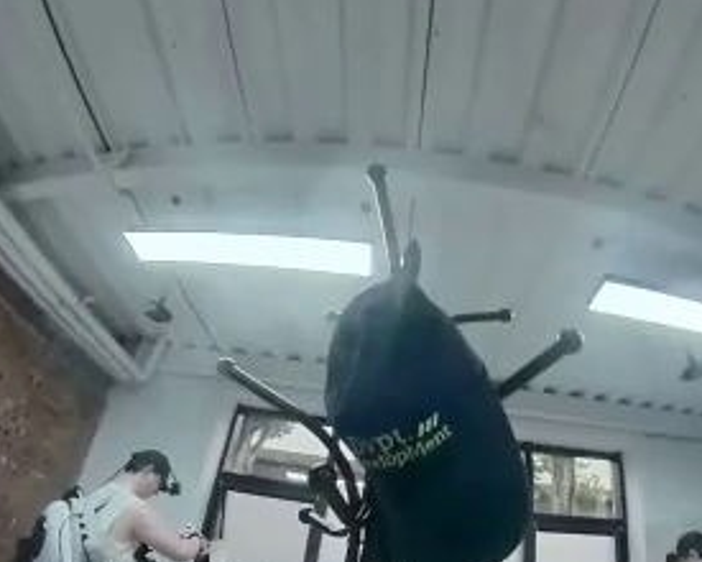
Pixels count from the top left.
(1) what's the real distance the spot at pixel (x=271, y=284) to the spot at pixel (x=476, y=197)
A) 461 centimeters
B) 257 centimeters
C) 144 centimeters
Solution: C
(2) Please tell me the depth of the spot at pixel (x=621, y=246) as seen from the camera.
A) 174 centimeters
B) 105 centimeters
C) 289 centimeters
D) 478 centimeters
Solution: A
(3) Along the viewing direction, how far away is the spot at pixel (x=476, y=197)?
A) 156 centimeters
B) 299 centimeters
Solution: A
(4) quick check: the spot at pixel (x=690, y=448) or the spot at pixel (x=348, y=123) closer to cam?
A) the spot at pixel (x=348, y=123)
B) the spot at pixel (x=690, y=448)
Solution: A
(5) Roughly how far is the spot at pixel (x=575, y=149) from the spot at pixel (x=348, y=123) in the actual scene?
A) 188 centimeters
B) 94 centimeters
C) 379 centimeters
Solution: B
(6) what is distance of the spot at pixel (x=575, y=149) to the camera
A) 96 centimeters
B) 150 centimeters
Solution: B
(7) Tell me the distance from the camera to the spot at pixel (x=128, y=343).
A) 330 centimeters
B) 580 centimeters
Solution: A
